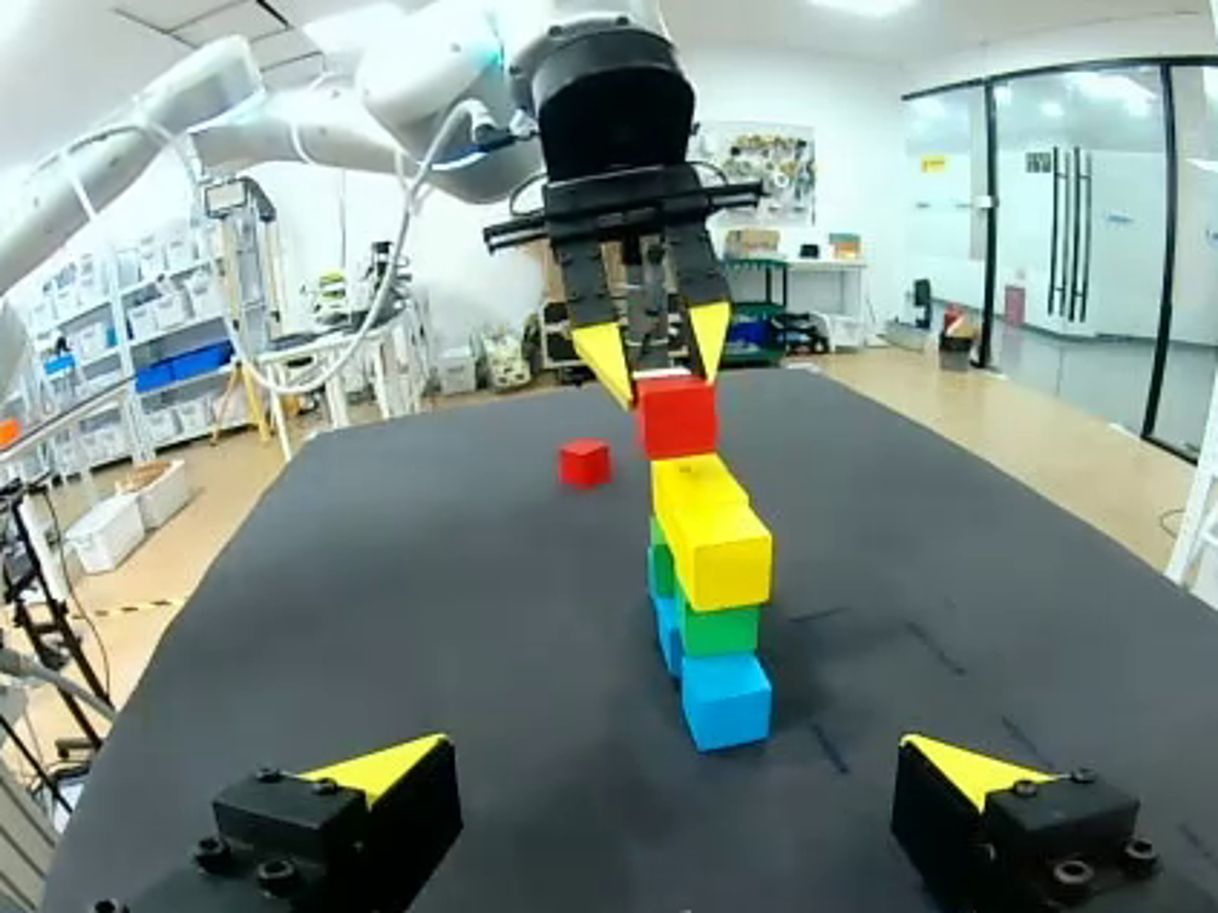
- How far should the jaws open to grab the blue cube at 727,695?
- 3.4 cm.
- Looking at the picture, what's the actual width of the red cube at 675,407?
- 3.2 cm.
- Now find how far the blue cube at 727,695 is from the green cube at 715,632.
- 2.7 cm.
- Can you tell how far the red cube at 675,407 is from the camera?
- 24.5 cm.
